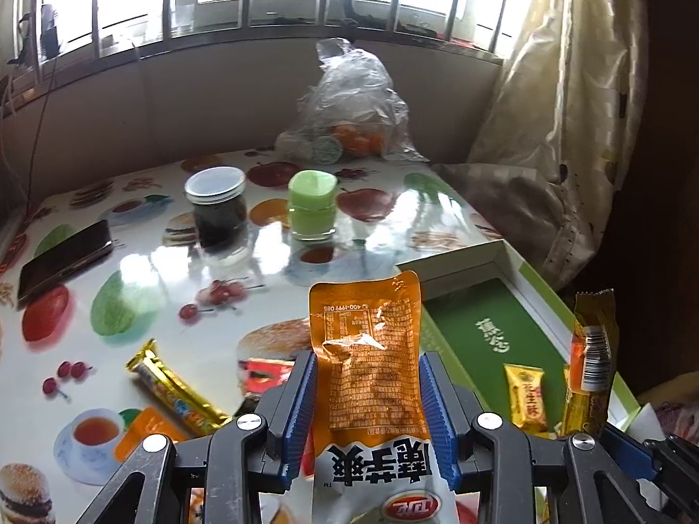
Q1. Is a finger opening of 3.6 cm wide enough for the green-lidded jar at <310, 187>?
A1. No

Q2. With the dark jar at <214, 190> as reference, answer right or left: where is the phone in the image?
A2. Left

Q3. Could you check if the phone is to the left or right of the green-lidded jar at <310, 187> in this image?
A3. Left

